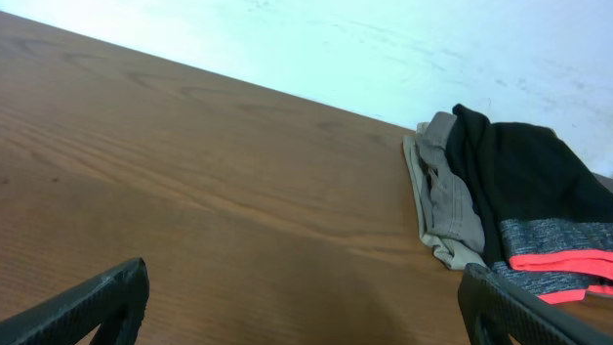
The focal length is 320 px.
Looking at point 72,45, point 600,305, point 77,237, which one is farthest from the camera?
point 72,45

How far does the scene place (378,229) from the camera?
36.5 centimetres

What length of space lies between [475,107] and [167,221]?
0.542 m

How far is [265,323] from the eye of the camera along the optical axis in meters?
0.247

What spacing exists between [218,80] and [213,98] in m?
0.077

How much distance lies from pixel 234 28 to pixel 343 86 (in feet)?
0.721

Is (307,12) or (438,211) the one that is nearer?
(438,211)

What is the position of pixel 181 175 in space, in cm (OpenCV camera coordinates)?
(-14.2, 0.3, 35.7)

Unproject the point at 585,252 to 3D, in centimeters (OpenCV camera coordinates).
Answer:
(26.4, 7.6, 30.0)

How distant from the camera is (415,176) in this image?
0.456 m

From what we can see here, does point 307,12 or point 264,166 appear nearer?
point 264,166

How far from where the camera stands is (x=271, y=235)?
32.0 cm

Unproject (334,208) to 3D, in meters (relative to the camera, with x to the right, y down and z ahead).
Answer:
(0.033, 0.043, 0.375)

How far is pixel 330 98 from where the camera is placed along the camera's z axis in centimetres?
60.5

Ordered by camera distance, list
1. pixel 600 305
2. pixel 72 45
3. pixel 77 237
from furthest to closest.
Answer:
pixel 72 45 → pixel 600 305 → pixel 77 237

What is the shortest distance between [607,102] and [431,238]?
45.3 centimetres

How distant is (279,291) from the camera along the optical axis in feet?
0.894

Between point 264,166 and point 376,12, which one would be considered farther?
point 376,12

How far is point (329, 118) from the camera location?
0.563m

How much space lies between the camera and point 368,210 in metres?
0.387

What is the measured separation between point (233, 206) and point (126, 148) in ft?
0.509

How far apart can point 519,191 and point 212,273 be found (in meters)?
0.342

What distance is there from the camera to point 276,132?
48.3 cm
